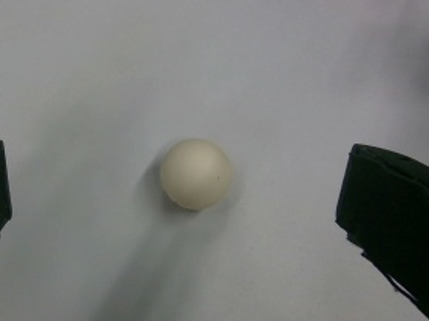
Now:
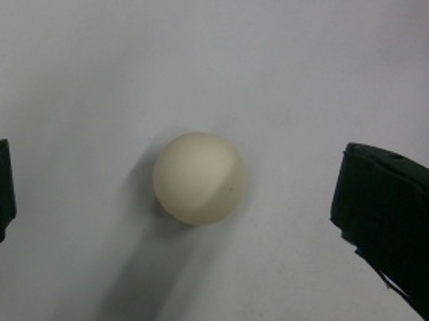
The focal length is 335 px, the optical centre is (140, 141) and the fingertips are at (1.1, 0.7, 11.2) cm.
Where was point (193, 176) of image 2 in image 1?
[188, 169]
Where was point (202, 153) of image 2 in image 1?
[196, 152]
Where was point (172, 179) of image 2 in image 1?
[172, 174]
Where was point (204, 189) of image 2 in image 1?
[197, 178]
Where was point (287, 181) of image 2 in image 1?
[272, 180]
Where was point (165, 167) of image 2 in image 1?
[168, 166]
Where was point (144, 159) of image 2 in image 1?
[152, 165]
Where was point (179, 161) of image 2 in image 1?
[178, 159]
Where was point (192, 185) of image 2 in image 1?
[188, 176]
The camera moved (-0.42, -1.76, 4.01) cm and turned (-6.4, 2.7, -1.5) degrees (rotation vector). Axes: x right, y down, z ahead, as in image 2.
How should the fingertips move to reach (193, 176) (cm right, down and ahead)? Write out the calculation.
Match in image 1: (188, 169)
Lens distortion: small
Without the rotation = (188, 169) rotated by (6.4, -2.7, 1.5) degrees = (172, 132)
Disparity in y = 132 - 176 = -44 px
Pixels from centre = 132 - 141 = -9 px
Depth = (focal length · move down - pixels from centre · move ahead) / disparity = (335 · (-1.76) - (-9) · 4.01) / (-44) = (-589.6 - (-36.09)) / (-44) = -553.51 / (-44) = 12.6 cm
Right of the camera = (x - centre x) · depth / focal length = (193 - 140) · 12.6 / 335 = 2.0 cm
Down from the camera = (y - centre y) · depth / focal length = (176 - 141) · 12.6 / 335 = 1.3 cm
From the fingertips = (right, down, depth) - fingertips = (2.0, 1.3, 12.6) - (1.1, 0.7, 11.2) = (0.9, 0.6, 1.4) cm
Is that point where the fingertips would close? maybe
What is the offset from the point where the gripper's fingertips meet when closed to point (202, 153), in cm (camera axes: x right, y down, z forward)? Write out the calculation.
Match in image 1: (196, 152)
Lens distortion: small
Without the rotation = (196, 152) rotated by (6.4, -2.7, 1.5) degrees = (180, 116)
Disparity in y = 116 - 153 = -37 px
Pixels from centre = 116 - 141 = -25 px
Depth = (focal length · move down - pixels from centre · move ahead) / disparity = (335 · (-1.76) - (-25) · 4.01) / (-37) = (-589.6 - (-100.25)) / (-37) = -489.35 / (-37) = 13.2 cm
Right of the camera = (x - centre x) · depth / focal length = (202 - 140) · 13.2 / 335 = 2.4 cm
Down from the camera = (y - centre y) · depth / focal length = (153 - 141) · 13.2 / 335 = 0.5 cm
From the fingertips = (right, down, depth) - fingertips = (2.4, 0.5, 13.2) - (1.1, 0.7, 11.2) = (1.3, -0.2, 2.0) cm
Is that point where the fingertips would close? no
